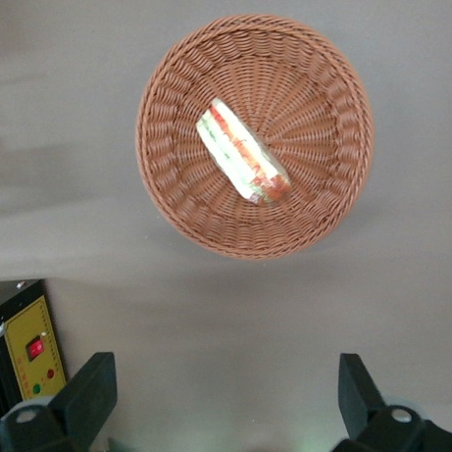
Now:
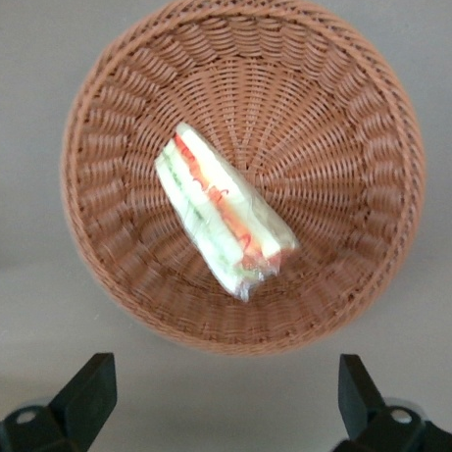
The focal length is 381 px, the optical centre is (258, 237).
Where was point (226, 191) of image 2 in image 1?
[244, 140]
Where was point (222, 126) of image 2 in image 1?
[241, 102]
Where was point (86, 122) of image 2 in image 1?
[155, 95]
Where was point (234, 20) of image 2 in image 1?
[253, 32]
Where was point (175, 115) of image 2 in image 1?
[210, 93]
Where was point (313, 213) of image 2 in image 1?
[301, 164]
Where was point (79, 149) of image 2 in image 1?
[149, 113]
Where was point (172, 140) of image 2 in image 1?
[208, 110]
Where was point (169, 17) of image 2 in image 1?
[212, 29]
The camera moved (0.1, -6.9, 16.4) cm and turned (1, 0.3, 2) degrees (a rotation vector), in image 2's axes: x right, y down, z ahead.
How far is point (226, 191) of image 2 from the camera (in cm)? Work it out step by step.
Match in image 1: (244, 140)
Lens distortion: small
Corrected for the turn = (244, 140) rotated by (-1, -0.3, -2) degrees = (239, 148)
Disparity in y = 148 - 191 = -43 px
Pixels from centre = 148 - 237 = -89 px
Depth = (focal length · move down - pixels from centre · move ahead) / disparity = (381 · (-6.9) - (-89) · 16.4) / (-43) = (-2628.9 - (-1459.6)) / (-43) = -1169.3 / (-43) = 27.2 cm
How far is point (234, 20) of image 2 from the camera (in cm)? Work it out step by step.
Match in image 1: (253, 32)
Lens distortion: small
Corrected for the turn = (253, 32) rotated by (-1, -0.3, -2) degrees = (244, 41)
Disparity in y = 41 - 20 = 21 px
Pixels from centre = 41 - 237 = -196 px
Depth = (focal length · move down - pixels from centre · move ahead) / disparity = (381 · (-6.9) - (-196) · 16.4) / 21 = (-2628.9 - (-3214.4)) / 21 = 585.5 / 21 = 27.9 cm
